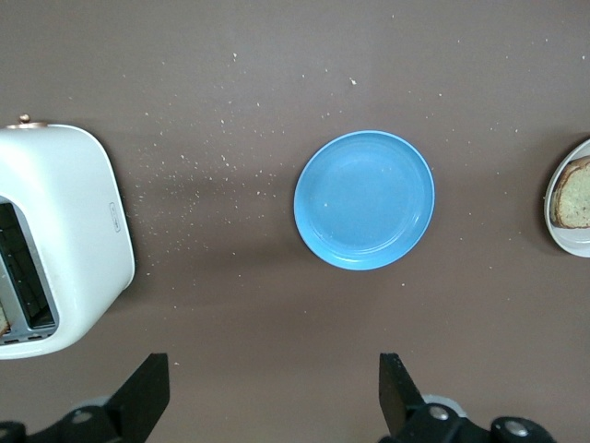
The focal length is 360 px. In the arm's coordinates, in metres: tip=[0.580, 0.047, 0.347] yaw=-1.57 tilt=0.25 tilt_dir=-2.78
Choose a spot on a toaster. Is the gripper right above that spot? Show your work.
Toaster: pixel (66, 251)
Spot straight below the gripper: (267, 189)
Gap right in the image ~ -0.193 m
Gap up in the image ~ -0.015 m
Image right, in the arm's axes = (cos(yaw), sin(yaw)) = (cos(-1.57), sin(-1.57)) = (0.001, -1.000)
Image up, in the arm's axes = (-sin(yaw), cos(yaw)) = (1.000, 0.001)
Move = gap right * image right + gap up * image up = -0.193 * (0.001, -1.000) + (-0.015) * (1.000, 0.001) = (-0.015, 0.193) m
Goal = tip + move = (0.580, 0.047) + (-0.015, 0.193) = (0.565, 0.240) m
Distance to move = sqrt((-0.015)**2 + 0.193**2) = 0.194 m
Lined up (within 0.02 m)? 0.194 >= 0.02, so no
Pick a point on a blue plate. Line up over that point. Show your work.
Blue plate: pixel (365, 188)
Spot straight below the gripper: (267, 189)
Gap right in the image ~ 0.139 m
Gap up in the image ~ -0.003 m
Image right, in the arm's axes = (cos(yaw), sin(yaw)) = (cos(-1.57), sin(-1.57)) = (0.001, -1.000)
Image up, in the arm's axes = (-sin(yaw), cos(yaw)) = (1.000, 0.001)
Move = gap right * image right + gap up * image up = 0.139 * (0.001, -1.000) + (-0.003) * (1.000, 0.001) = (-0.003, -0.139) m
Goal = tip + move = (0.580, 0.047) + (-0.003, -0.139) = (0.577, -0.092) m
Distance to move = sqrt((-0.003)**2 + (-0.139)**2) = 0.139 m
Lined up before moving (within 0.02 m)? 0.139 >= 0.02, so no
